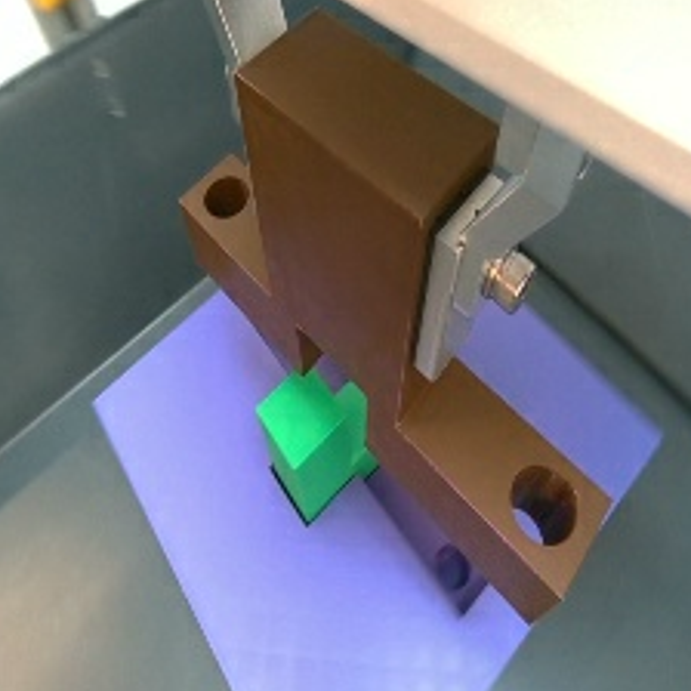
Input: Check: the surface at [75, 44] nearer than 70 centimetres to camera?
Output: yes
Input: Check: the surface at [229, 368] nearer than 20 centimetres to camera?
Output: no
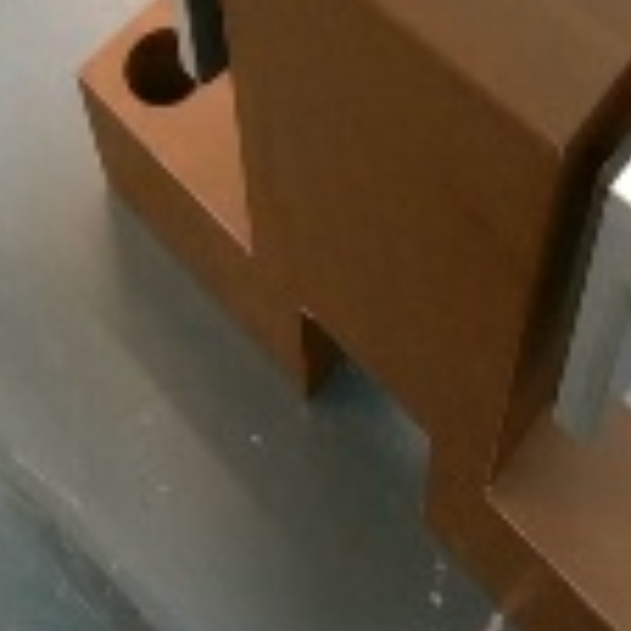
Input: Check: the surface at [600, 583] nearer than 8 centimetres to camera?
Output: no
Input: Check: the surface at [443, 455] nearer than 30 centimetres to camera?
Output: yes
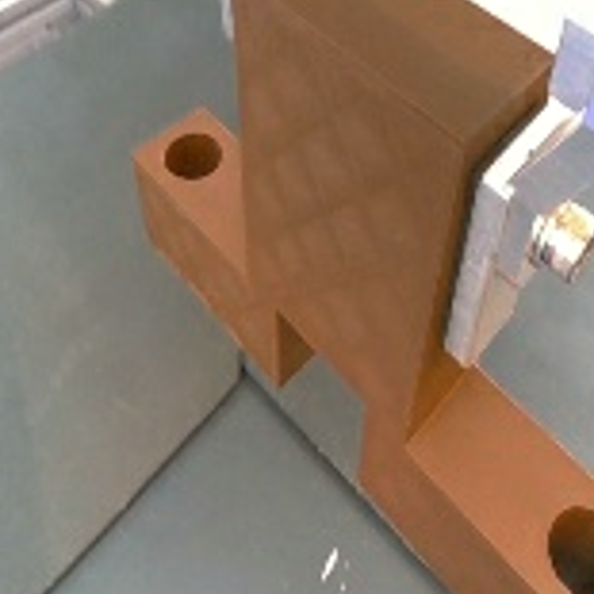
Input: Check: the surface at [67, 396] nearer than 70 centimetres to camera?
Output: yes
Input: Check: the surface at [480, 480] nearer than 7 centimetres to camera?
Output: no
